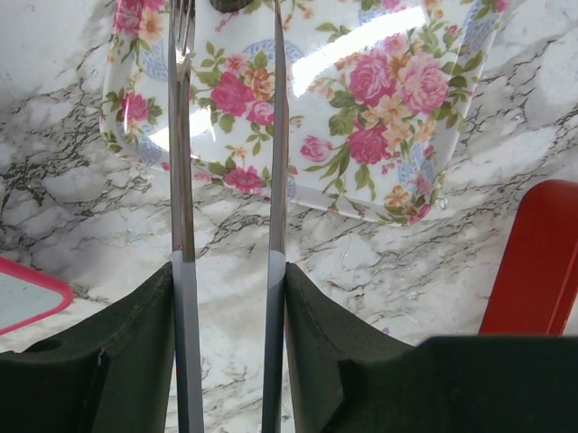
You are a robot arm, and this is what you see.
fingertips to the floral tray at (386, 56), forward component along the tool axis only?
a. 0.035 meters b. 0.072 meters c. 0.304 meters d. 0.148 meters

d

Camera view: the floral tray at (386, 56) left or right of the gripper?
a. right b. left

a

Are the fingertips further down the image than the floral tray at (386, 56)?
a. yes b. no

a

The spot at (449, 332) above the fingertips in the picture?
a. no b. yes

a

